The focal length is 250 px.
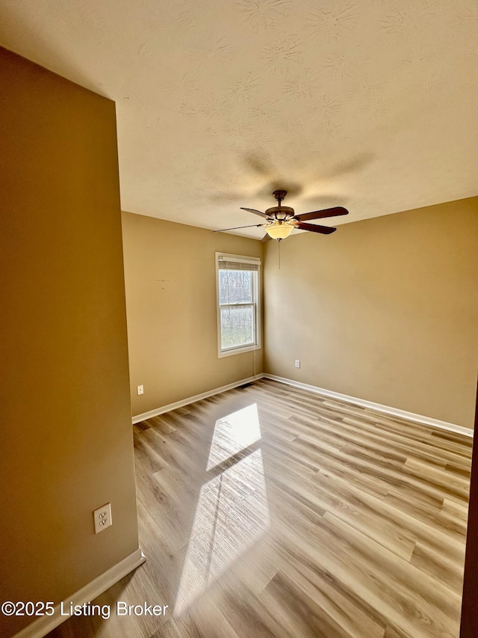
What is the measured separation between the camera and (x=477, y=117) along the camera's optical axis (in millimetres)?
1379

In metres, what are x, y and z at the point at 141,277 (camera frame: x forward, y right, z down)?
(3.01, -1.18, -0.50)

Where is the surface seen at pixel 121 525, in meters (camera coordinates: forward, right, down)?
(1.36, -0.64, 1.12)

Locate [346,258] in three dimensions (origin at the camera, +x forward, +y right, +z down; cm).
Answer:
(342, 147, -83)

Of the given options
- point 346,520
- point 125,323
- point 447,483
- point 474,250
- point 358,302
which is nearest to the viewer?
point 125,323

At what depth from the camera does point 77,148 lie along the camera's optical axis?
1157 millimetres

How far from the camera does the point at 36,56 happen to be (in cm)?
103

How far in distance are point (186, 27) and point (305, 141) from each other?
36.0 inches

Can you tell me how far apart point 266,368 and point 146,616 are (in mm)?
3627

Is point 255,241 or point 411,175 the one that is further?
point 255,241

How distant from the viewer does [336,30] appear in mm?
944

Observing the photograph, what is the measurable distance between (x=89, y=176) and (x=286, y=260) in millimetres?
3286

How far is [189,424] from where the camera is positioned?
2.96 m

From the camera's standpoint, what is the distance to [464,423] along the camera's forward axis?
269 centimetres

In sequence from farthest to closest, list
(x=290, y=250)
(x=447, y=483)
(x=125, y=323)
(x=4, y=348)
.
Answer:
(x=290, y=250), (x=447, y=483), (x=125, y=323), (x=4, y=348)

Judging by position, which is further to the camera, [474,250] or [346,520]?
[474,250]

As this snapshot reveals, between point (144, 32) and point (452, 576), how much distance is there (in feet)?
9.51

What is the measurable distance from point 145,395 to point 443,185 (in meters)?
3.81

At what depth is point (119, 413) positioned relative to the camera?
4.35ft

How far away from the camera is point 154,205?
2703 millimetres

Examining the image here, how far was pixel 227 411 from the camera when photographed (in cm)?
326

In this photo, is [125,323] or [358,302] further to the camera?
[358,302]

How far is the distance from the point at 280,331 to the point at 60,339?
3513mm
